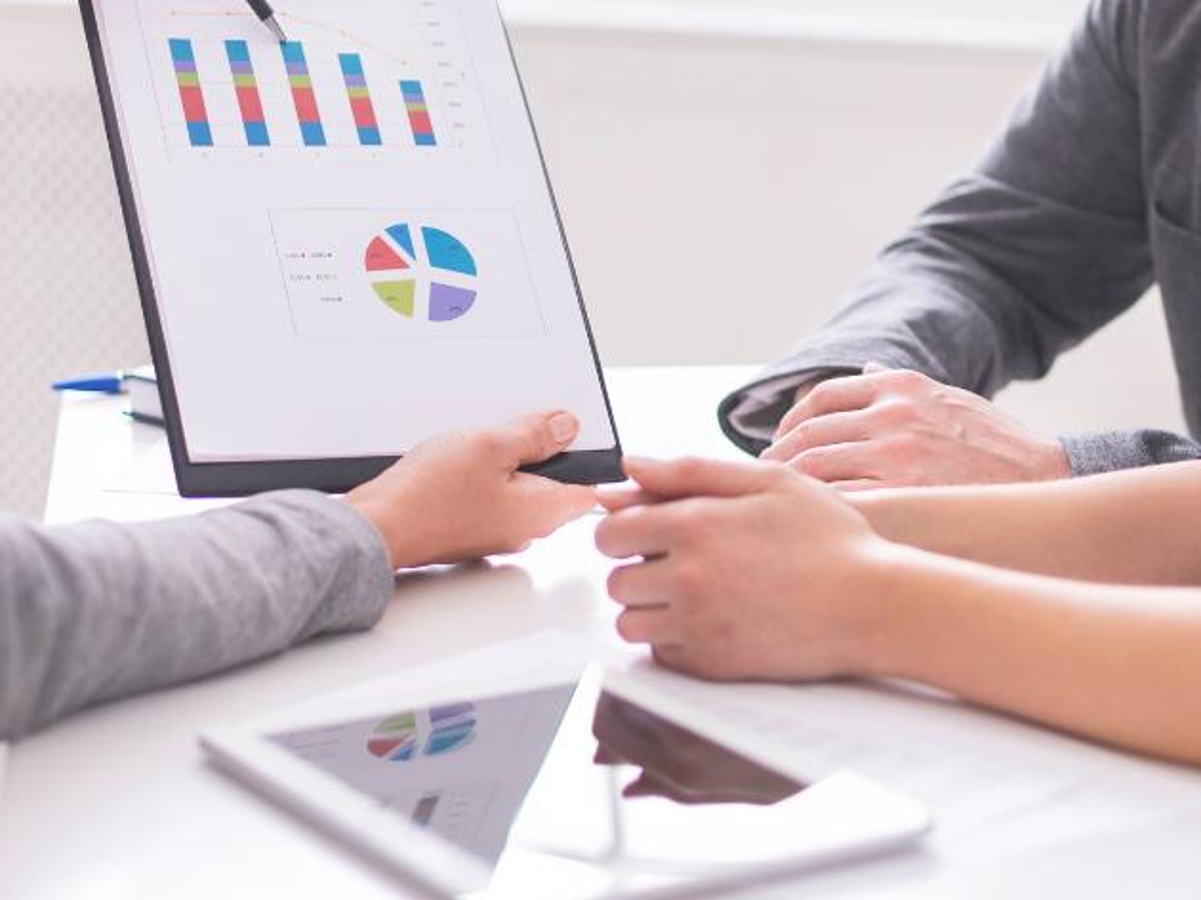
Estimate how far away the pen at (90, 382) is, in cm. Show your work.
Edge pixels: (53, 382), (133, 381)
Physical span parallel to the image plane ≈ 4.4 cm
Span in pixels = sqrt((133 - 53)^2 + (382 - 381)^2) = 80 px
Focal length ≈ 3820 px
Distance from the camera = focal length * physical span / span in pixels = 3820 * 4.4 / 80 = 210.1 cm
